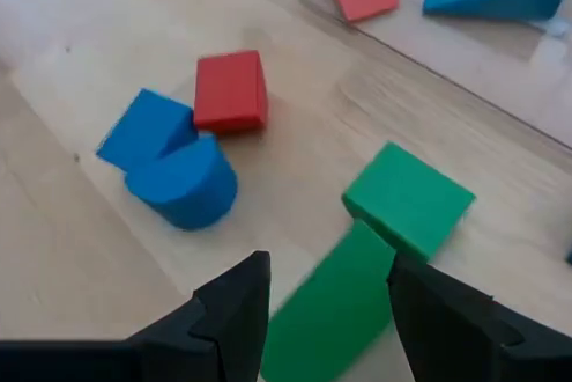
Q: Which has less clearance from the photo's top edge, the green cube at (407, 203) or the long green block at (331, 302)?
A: the green cube
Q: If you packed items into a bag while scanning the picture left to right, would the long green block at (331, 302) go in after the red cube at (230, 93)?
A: yes
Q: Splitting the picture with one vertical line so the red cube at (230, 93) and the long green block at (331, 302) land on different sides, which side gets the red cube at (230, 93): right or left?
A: left
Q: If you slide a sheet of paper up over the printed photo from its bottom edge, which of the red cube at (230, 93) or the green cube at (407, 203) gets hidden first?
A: the green cube
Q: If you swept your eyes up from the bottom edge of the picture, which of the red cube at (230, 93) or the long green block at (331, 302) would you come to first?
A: the long green block
